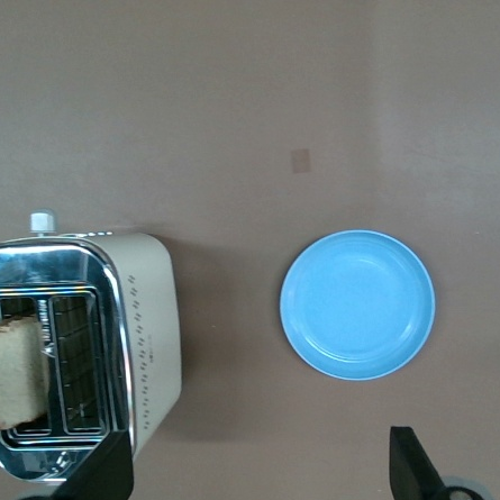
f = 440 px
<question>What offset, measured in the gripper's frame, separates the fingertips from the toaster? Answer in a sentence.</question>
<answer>That's 17.1 centimeters to the left, 2.6 centimeters up and 24.9 centimeters forward.</answer>
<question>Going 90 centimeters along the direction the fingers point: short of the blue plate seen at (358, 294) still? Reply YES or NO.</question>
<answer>NO.</answer>
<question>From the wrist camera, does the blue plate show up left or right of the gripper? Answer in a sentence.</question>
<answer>The answer is right.</answer>
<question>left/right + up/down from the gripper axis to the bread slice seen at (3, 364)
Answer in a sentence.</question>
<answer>To line the gripper up with the bread slice seen at (3, 364) in its own frame, it should move 25.6 centimeters to the left and 4.2 centimeters down.</answer>
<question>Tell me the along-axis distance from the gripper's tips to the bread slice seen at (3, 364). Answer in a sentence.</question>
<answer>That'd be 23.2 centimeters.</answer>
